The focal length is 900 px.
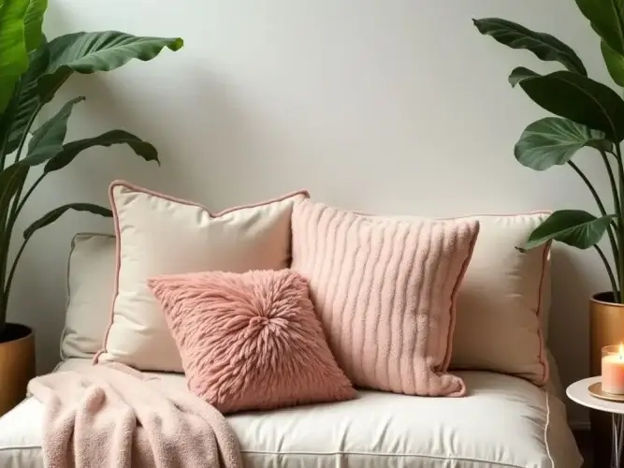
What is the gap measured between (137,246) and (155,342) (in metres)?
0.25

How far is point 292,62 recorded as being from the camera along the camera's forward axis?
2.53 m

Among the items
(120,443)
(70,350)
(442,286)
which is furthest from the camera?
(70,350)

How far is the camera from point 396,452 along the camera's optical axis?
1753mm

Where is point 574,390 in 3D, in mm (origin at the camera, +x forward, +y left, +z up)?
(2008, -586, -349)

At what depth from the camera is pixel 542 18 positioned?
2.44 meters

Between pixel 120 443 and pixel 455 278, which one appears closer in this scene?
pixel 120 443

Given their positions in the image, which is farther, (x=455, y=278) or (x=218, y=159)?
(x=218, y=159)

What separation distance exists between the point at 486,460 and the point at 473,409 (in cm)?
18

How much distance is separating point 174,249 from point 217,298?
0.29 m

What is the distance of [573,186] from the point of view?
2.48 m

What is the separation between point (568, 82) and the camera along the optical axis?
2.06 metres

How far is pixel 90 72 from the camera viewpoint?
2273 millimetres

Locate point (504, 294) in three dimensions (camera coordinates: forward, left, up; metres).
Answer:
(2.22, -0.48, -0.15)

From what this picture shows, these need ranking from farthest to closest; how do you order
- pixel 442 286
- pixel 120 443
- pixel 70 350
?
1. pixel 70 350
2. pixel 442 286
3. pixel 120 443

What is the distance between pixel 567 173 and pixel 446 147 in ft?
1.11

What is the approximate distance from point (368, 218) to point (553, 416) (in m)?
0.64

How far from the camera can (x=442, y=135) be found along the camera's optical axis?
250cm

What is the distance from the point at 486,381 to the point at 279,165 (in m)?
0.86

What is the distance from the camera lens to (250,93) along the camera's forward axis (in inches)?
101

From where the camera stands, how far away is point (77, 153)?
96.1 inches

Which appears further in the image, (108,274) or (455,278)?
(108,274)

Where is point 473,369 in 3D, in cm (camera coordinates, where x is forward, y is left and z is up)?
(223, -40, -33)
